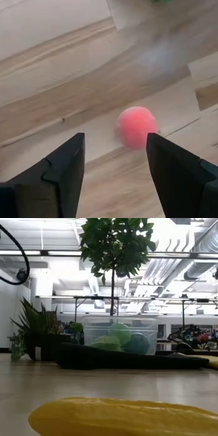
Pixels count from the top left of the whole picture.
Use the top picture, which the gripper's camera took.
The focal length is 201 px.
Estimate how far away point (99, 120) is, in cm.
16.4
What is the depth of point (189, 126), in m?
0.179
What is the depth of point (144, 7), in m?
0.149
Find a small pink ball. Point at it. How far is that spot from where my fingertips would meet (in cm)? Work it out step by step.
Where the fingertips would meet: pixel (119, 143), depth ≈ 11.0 cm
Small pink ball: pixel (137, 126), depth ≈ 16.9 cm
Ahead = object depth - fingertip depth = 16.9 - 11.0 = 5.9 cm
Right of the fingertips ≈ 2.0 cm
Down from the fingertips ≈ -0.4 cm
Total distance = sqrt(ahead^2 + right^2 + down^2) = sqrt(5.9^2 + 2.0^2 + (-0.4)^2) = 6.2 cm
